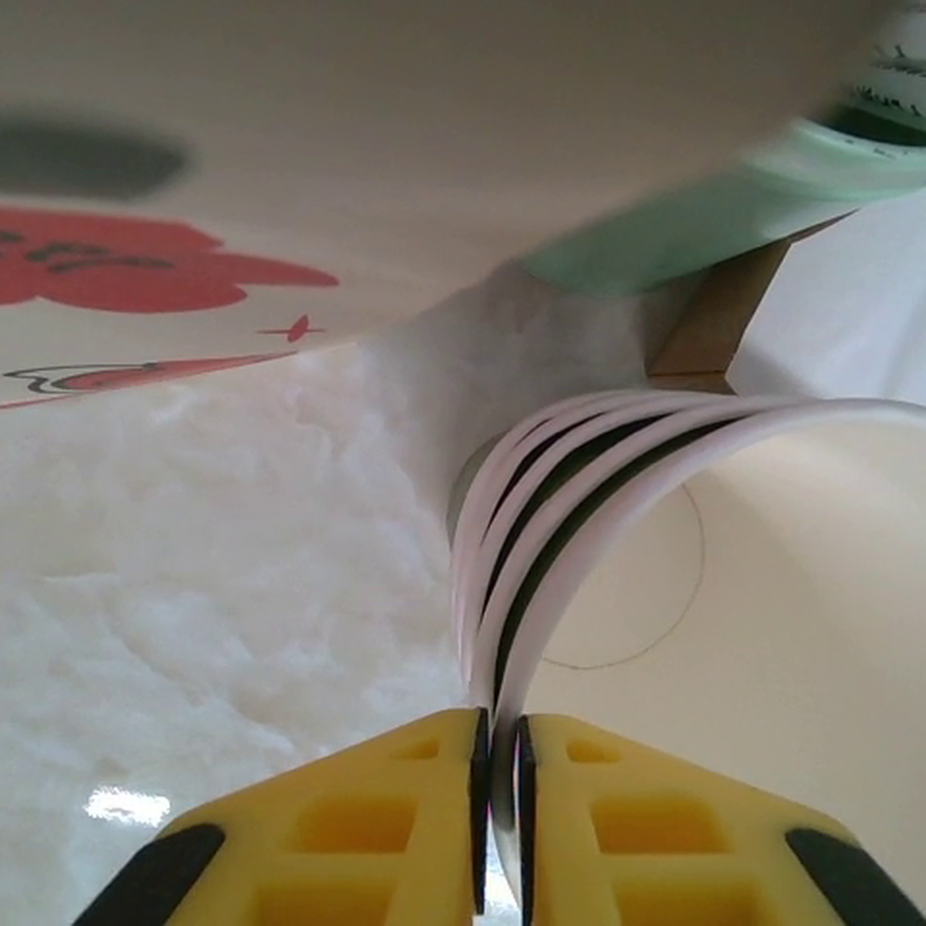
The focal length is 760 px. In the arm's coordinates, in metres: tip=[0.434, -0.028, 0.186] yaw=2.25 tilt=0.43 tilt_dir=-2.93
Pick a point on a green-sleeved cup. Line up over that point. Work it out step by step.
Green-sleeved cup: pixel (818, 172)
Spot straight below the gripper: (506, 746)
Offset right in the picture ≈ 0.055 m
Offset up in the picture ≈ 0.079 m
Picture right, in the arm's axes = (cos(yaw), sin(yaw)) = (cos(2.25), sin(2.25)) = (-0.628, 0.778)
Picture up, in the arm's axes = (-sin(yaw), cos(yaw)) = (-0.778, -0.628)
Move = offset right · picture right + offset up · picture up = 0.055 · (-0.628, 0.778) + 0.079 · (-0.778, -0.628) = (-0.096, -0.007) m
Target = tip + move = (0.434, -0.028) + (-0.096, -0.007) = (0.338, -0.035) m
Distance to move = √((-0.096)² + (-0.007)²) = 0.096 m
Lined up already (within 0.02 m)? 0.096 ≥ 0.02, so no
